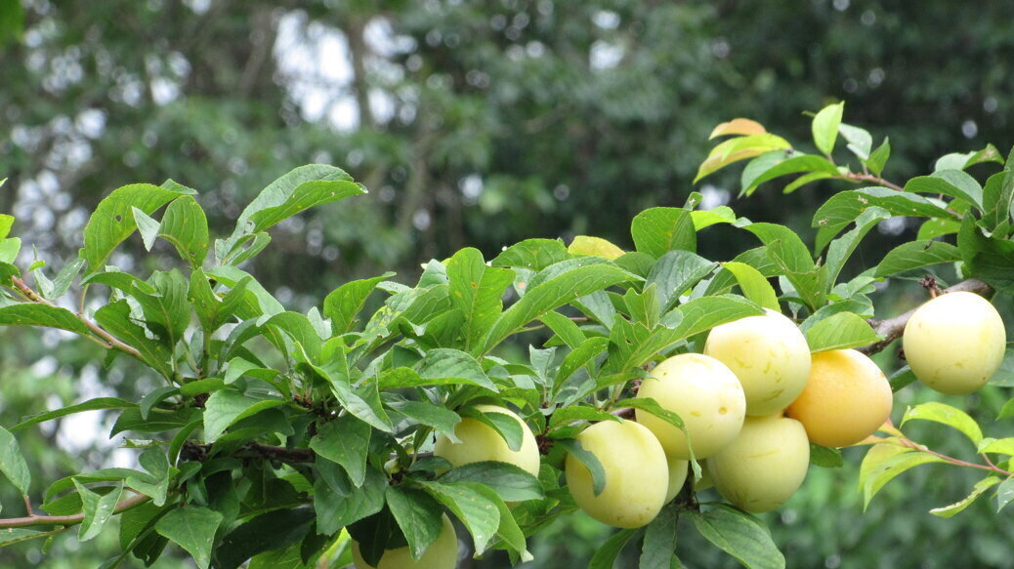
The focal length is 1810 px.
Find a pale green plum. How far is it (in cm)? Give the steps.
Location: (763, 359)
Opposite edges: (732, 321), (793, 397)
Size in the image = √((793 - 732)² + (397 - 321)²) = 97 px
Actual size ≈ 4.0 cm
Depth = focal length × actual size / size in the image = 1810 × 4.0 / 97 = 74.6 cm
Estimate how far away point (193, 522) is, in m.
0.658
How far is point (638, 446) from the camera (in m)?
0.715
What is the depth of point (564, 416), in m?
0.713
